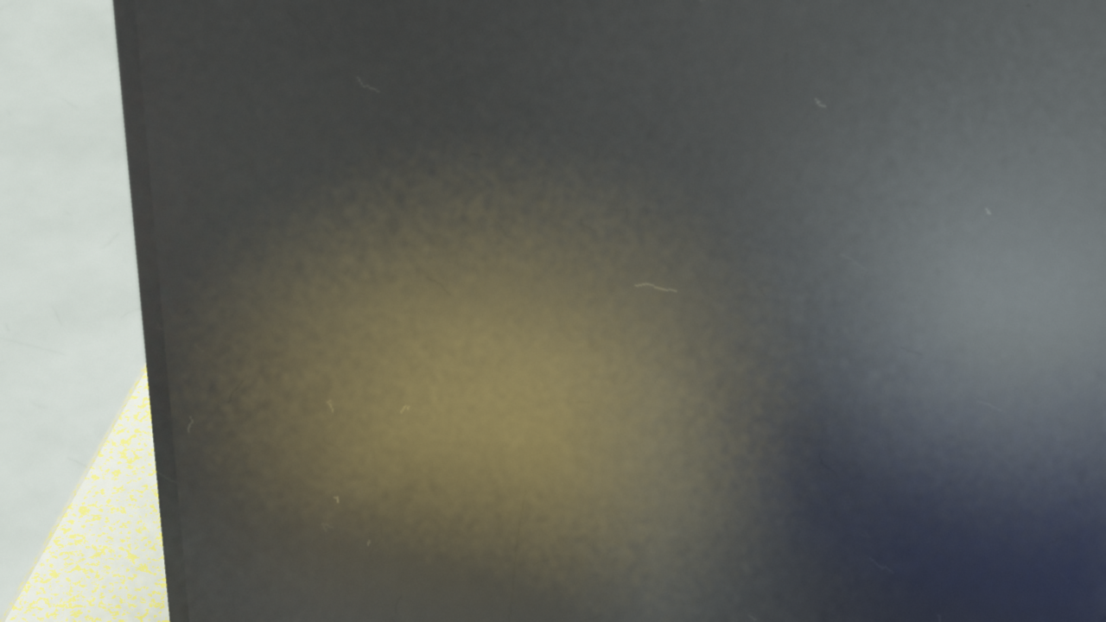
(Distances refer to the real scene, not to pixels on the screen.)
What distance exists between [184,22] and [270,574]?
0.086 meters

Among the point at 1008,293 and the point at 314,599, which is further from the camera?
the point at 314,599

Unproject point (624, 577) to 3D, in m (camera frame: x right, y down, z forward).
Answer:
(0.009, 0.033, 0.530)

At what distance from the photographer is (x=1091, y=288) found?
0.473m

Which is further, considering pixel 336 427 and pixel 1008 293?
pixel 336 427

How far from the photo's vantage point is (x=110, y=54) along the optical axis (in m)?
2.532

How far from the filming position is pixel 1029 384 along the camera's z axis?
0.485m

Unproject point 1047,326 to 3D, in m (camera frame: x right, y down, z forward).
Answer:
(0.056, 0.002, 0.479)

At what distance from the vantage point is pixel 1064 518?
0.495 meters

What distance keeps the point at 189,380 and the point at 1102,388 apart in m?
0.123

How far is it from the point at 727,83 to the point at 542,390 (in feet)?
0.187

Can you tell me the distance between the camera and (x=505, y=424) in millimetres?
522

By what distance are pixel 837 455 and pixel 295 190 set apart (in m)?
0.073

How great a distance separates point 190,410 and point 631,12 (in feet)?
0.322

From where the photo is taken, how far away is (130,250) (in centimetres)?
238.5

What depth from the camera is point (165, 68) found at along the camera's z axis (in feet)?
1.670

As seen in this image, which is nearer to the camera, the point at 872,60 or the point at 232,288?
the point at 872,60

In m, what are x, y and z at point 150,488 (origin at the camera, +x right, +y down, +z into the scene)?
(-0.081, 0.036, 0.862)

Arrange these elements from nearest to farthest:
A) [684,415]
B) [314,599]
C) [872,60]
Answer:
[872,60], [684,415], [314,599]

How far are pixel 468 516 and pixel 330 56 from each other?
0.224 feet

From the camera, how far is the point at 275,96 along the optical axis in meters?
0.505

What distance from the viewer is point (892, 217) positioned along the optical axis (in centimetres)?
47.8

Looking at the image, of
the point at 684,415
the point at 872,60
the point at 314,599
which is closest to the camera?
the point at 872,60
